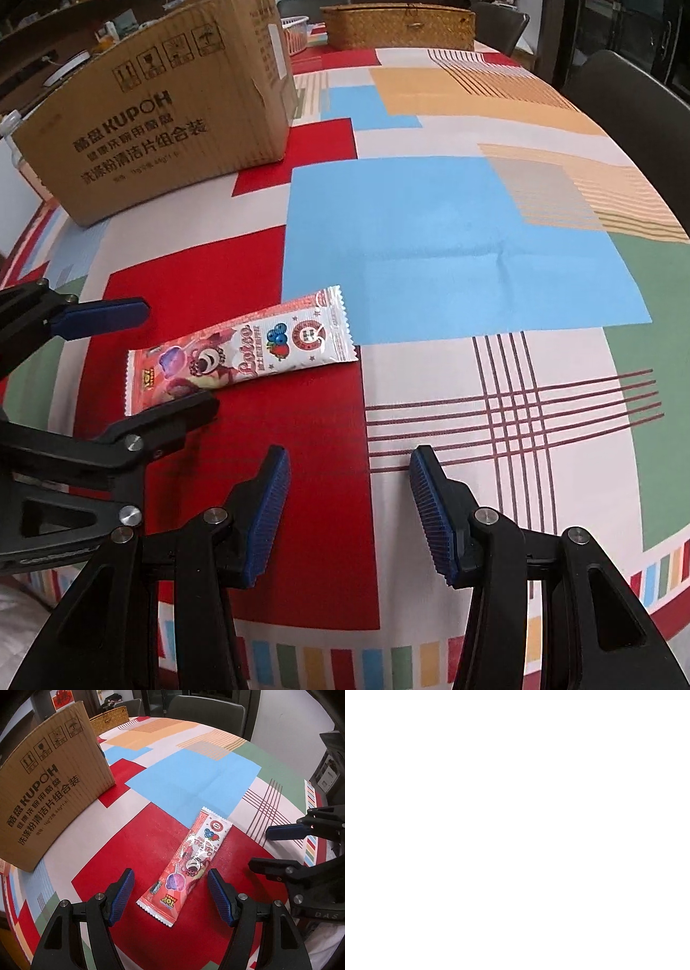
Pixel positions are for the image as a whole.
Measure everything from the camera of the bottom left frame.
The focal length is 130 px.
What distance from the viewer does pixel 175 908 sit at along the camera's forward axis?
0.347ft

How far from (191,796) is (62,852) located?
0.666 ft

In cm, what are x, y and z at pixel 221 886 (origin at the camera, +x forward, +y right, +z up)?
(8.7, 3.6, -3.7)

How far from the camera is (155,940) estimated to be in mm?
98

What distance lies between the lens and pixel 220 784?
17.8 centimetres

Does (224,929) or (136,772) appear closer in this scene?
(224,929)

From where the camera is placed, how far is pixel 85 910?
0.063 metres

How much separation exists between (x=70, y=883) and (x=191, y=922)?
152 millimetres

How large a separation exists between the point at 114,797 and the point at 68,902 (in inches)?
6.26

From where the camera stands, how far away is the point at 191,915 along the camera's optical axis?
4.26 inches

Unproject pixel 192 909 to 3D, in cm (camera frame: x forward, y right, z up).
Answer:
(11.1, 2.0, -6.9)

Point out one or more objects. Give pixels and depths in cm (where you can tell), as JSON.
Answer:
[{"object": "cardboard box", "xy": [47, 774]}, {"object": "long pink-and-red snack packet", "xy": [190, 865], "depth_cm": 11.9}, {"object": "table", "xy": [194, 780], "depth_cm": 18.3}]

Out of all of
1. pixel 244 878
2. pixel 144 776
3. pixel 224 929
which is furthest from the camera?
pixel 144 776

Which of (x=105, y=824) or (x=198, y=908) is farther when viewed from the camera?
(x=105, y=824)

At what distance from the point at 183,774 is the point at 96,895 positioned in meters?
0.194

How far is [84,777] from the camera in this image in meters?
0.138

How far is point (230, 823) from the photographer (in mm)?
140

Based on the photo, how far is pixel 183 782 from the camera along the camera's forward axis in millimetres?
183
